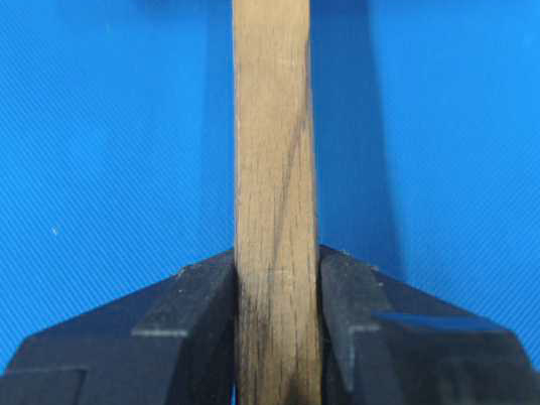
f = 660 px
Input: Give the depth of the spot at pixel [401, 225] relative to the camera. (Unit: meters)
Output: It's 0.184 meters away.
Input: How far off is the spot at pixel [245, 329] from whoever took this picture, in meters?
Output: Approximately 0.130 meters.
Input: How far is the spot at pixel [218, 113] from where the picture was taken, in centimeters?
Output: Approximately 19.7 centimeters.
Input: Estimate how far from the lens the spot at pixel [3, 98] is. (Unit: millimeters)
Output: Its depth is about 204 millimeters.
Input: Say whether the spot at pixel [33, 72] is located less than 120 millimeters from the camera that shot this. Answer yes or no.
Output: no
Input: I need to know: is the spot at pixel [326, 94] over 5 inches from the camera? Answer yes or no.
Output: yes
